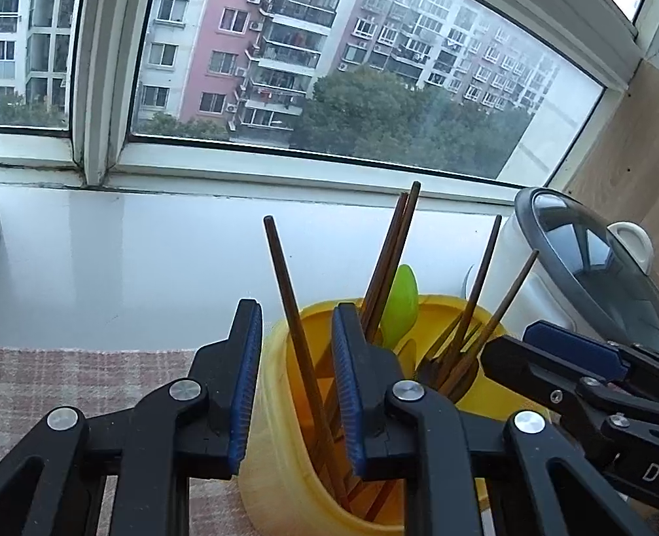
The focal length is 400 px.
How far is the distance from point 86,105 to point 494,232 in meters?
0.368

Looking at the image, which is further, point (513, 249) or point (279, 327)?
point (513, 249)

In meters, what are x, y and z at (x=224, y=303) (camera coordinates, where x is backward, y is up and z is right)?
(-0.342, -0.032, -0.090)

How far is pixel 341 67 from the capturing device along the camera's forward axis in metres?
0.444

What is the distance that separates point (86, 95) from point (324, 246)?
0.299m

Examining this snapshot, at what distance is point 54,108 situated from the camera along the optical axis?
34.4 centimetres

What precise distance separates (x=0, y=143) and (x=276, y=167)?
34.0cm

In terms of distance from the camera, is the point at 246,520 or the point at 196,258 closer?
the point at 246,520

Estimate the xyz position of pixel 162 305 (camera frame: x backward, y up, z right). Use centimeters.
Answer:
(-31.3, -3.4, -13.6)

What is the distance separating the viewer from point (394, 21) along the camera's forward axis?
0.418m

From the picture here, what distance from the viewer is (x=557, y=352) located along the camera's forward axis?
178 millimetres

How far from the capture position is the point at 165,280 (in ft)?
1.088

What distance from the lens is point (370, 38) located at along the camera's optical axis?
16.80 inches

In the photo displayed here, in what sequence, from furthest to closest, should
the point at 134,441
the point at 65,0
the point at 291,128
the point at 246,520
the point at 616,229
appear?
the point at 291,128 > the point at 616,229 > the point at 65,0 > the point at 246,520 > the point at 134,441

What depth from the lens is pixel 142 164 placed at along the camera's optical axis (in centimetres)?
39.7

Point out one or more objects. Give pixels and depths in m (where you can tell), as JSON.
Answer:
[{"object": "window", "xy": [338, 59]}, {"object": "yellow utensil holder", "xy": [292, 459], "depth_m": 0.132}]

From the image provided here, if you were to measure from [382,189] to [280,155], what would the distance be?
15.5 centimetres

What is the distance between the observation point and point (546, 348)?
0.182 metres
